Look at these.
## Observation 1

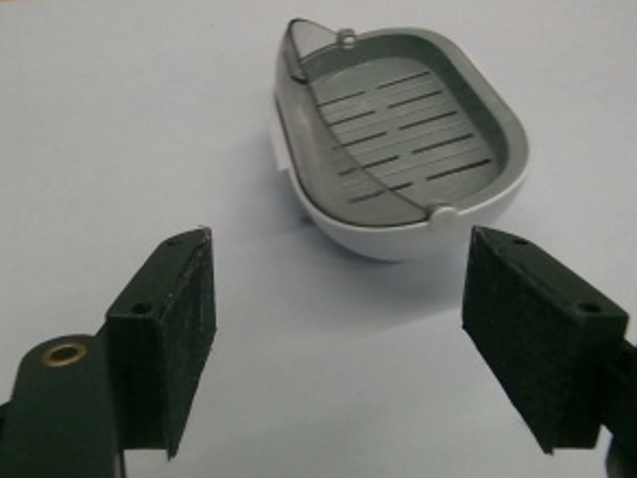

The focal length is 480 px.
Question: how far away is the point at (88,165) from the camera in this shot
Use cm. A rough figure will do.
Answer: 23 centimetres.

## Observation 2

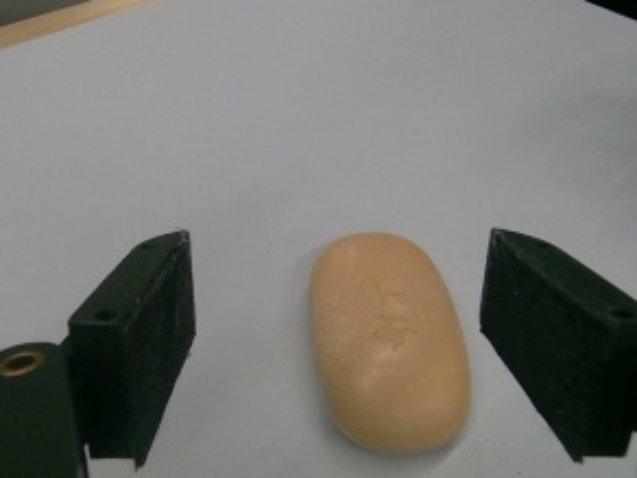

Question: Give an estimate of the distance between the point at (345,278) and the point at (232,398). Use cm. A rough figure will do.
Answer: 6 centimetres.

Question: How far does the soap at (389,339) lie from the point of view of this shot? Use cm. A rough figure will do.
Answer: 17 centimetres.

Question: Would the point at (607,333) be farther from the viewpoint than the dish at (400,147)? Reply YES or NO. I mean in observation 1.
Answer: NO.

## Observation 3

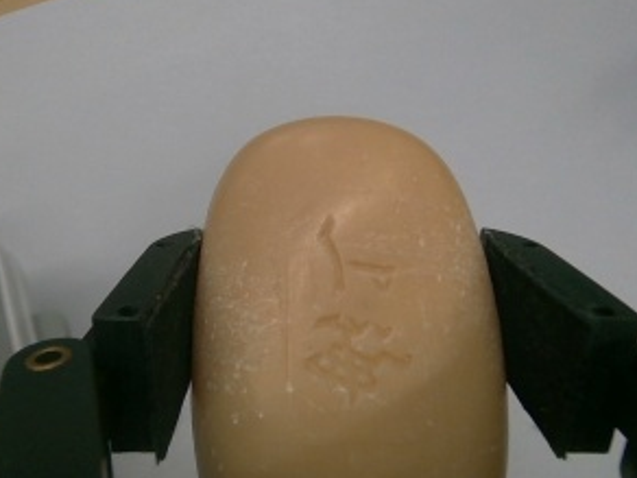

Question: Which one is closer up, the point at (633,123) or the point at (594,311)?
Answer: The point at (594,311).

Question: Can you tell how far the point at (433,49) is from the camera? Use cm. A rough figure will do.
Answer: 31 centimetres.

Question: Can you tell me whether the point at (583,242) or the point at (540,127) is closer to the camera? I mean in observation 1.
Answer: The point at (583,242).

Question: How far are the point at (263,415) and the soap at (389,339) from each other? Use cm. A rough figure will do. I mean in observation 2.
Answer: 6 centimetres.

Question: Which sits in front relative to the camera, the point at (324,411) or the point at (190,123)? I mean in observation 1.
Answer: The point at (324,411).

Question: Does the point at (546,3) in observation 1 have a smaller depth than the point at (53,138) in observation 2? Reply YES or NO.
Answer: NO.

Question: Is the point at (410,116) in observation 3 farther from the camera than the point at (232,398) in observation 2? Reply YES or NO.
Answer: YES.

